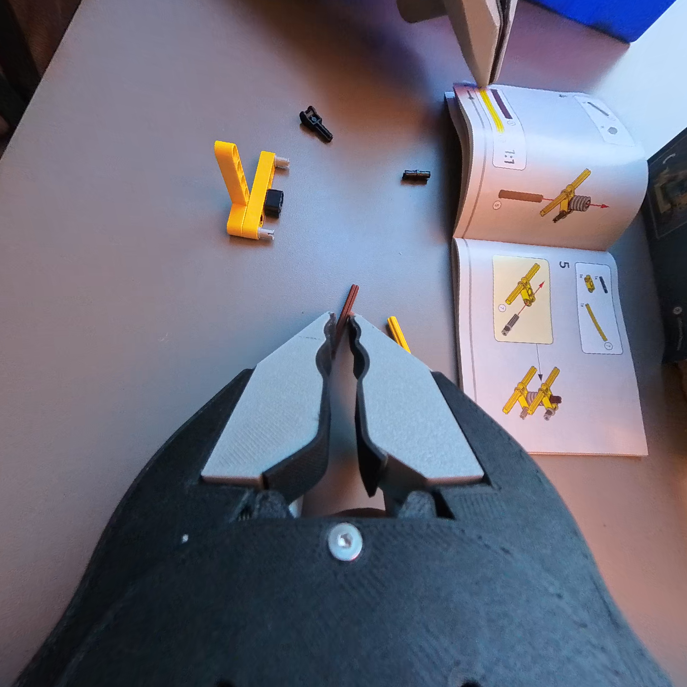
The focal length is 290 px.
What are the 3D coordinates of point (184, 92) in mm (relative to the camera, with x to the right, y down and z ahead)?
(-97, -153, 176)

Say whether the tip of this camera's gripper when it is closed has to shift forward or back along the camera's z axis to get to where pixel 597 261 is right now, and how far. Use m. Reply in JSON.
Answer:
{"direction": "forward", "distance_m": 0.023}

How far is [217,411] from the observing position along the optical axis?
8.0cm

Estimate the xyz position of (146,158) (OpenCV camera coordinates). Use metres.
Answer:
(-0.112, -0.105, 0.164)

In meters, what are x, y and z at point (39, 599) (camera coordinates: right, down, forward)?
(-0.121, 0.102, 0.115)

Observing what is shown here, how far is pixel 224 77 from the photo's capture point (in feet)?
0.597

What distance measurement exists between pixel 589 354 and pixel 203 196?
0.236m

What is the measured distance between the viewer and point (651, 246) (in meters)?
0.186

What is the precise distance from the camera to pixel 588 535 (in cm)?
14.3

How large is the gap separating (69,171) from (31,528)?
0.574 feet

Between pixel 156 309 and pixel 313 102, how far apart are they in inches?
6.37

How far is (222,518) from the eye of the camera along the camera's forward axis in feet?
0.185

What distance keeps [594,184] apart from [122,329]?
261mm

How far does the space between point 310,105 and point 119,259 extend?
149mm

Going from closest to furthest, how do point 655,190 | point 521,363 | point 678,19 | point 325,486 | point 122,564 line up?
point 122,564 < point 325,486 < point 521,363 < point 655,190 < point 678,19

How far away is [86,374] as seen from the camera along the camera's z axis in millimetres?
135

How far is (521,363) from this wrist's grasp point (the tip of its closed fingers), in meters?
0.101

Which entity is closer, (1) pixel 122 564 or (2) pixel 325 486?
(1) pixel 122 564

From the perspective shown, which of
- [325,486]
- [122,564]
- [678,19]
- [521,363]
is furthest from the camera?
[678,19]

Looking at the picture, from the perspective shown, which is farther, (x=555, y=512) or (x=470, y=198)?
(x=470, y=198)

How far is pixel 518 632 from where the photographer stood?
0.133ft

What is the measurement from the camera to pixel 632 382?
0.162 m

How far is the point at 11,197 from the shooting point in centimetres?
15.0

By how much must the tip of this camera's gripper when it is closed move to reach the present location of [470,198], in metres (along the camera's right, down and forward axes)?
(0.070, -0.066, 0.006)

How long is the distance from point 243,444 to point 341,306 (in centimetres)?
10.0

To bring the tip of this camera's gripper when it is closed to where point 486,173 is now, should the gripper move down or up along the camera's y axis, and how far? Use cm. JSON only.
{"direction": "up", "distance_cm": 7.7}

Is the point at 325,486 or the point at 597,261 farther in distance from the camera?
the point at 597,261
